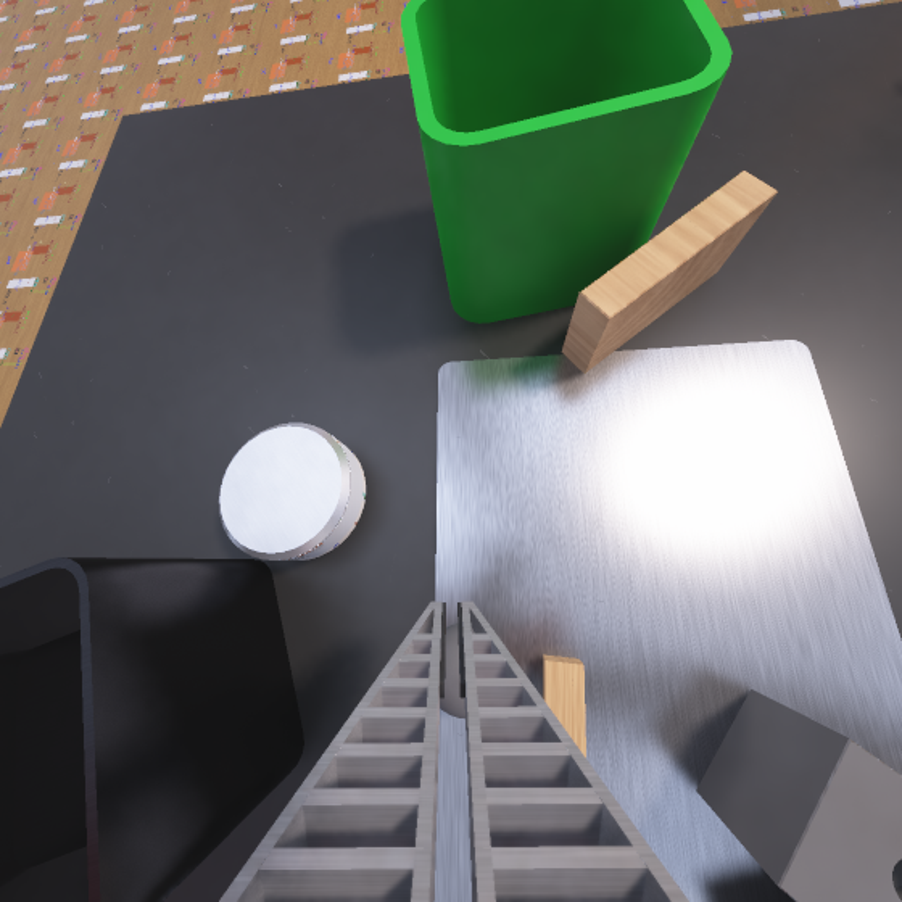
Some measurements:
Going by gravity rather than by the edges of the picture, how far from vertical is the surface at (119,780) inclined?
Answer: 0 deg
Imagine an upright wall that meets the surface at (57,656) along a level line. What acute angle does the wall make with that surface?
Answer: 90 deg
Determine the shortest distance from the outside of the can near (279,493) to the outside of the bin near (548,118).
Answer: 12.9 cm
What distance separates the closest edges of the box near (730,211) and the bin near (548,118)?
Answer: 1.0 cm
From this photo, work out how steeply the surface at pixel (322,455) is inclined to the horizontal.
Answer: 0 deg
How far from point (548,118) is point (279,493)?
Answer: 22.9 cm
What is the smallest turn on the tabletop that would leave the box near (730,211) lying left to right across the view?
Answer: 37 deg
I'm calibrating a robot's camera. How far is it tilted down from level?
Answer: 72 deg
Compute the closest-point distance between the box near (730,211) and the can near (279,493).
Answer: 16.0 cm
